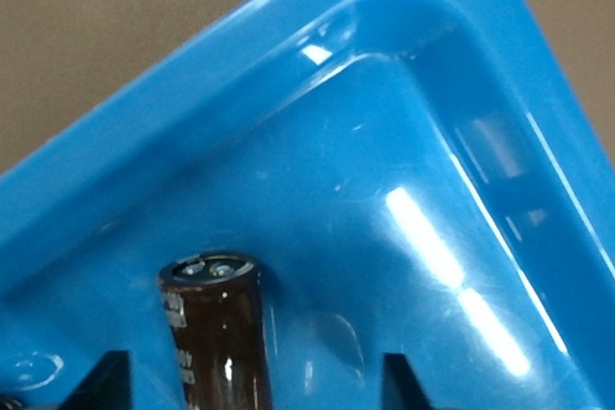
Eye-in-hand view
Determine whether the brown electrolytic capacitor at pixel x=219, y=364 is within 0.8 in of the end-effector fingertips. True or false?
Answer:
False
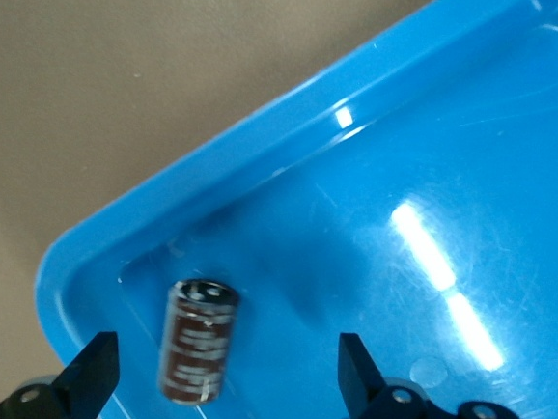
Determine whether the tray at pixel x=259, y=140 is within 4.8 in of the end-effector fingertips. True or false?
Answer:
True
